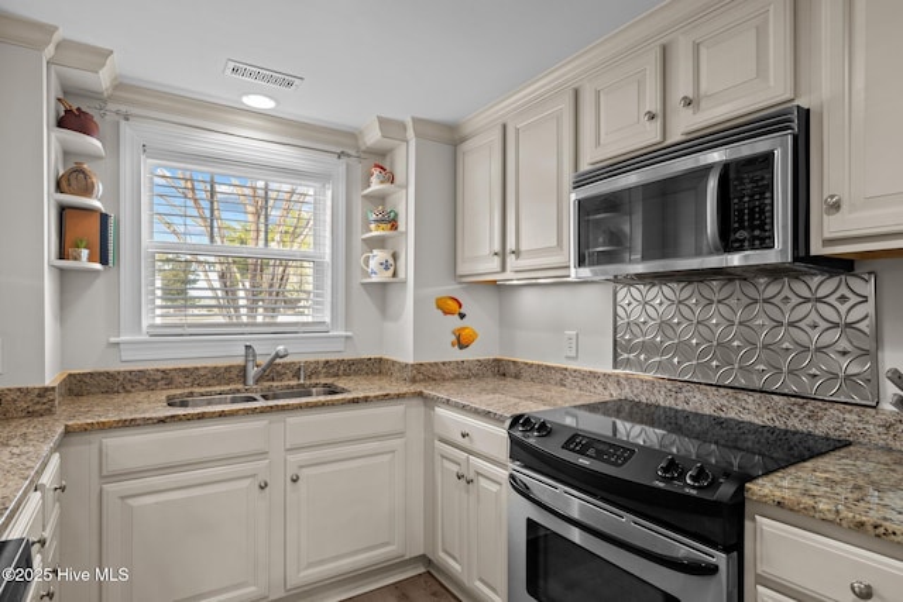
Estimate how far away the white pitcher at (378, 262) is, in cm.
286.2
